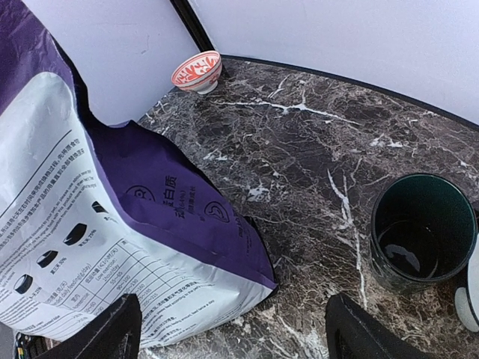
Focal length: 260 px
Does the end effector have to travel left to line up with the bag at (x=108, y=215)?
yes
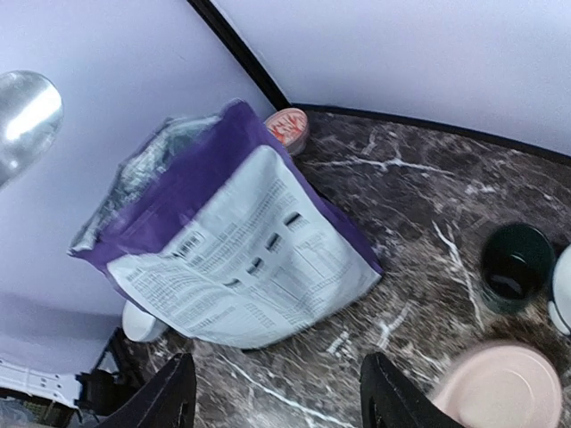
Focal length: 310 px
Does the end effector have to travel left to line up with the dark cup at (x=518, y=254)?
no
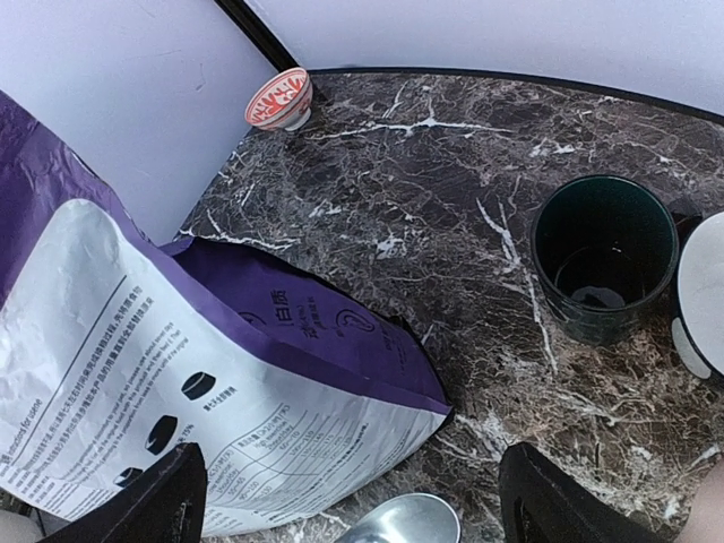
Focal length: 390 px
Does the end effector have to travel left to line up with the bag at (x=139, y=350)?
yes
